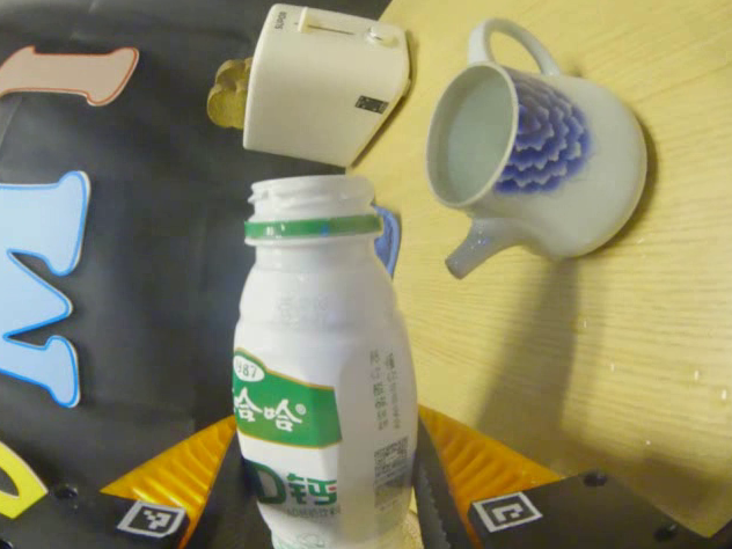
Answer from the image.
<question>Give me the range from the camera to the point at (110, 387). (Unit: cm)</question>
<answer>41</answer>
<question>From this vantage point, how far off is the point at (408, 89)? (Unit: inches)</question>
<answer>16</answer>
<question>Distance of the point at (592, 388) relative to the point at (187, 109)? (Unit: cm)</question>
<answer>63</answer>
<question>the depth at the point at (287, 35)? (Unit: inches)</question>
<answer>12</answer>
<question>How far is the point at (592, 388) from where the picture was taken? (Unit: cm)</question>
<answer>16</answer>
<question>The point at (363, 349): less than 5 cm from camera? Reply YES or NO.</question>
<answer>NO</answer>
